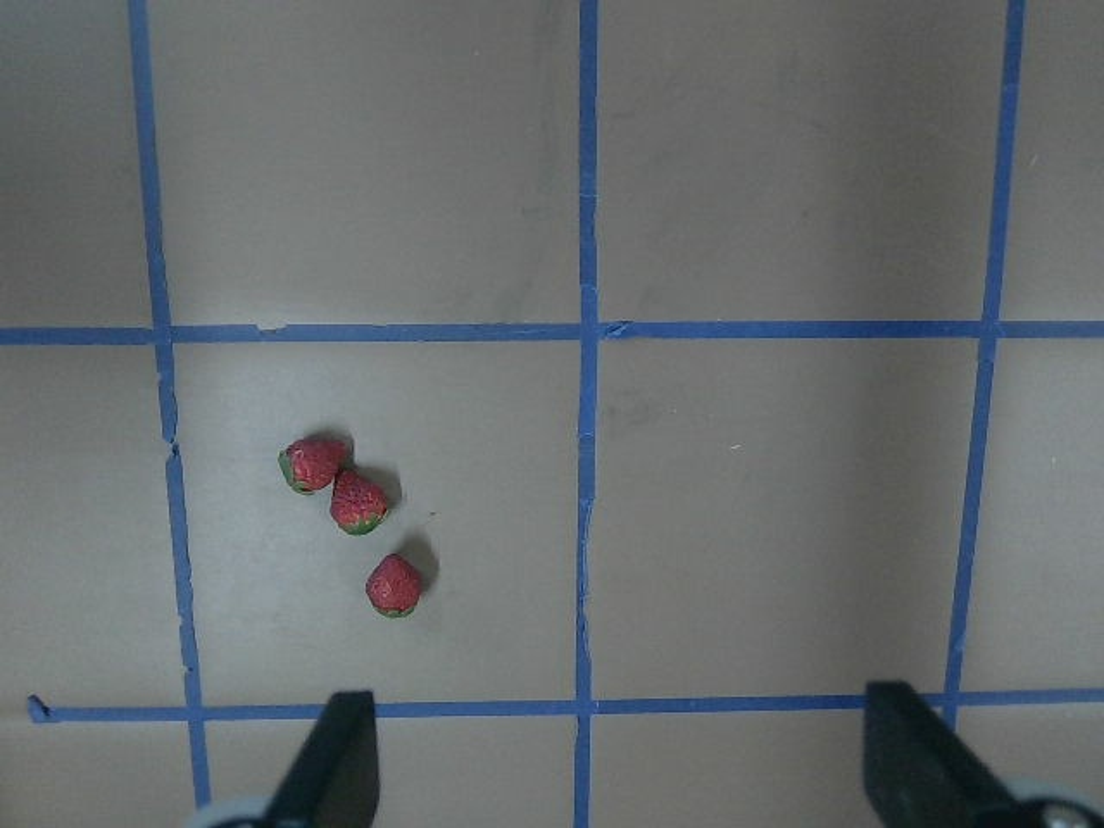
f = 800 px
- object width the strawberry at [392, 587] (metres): 0.030
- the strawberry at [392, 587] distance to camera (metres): 0.459
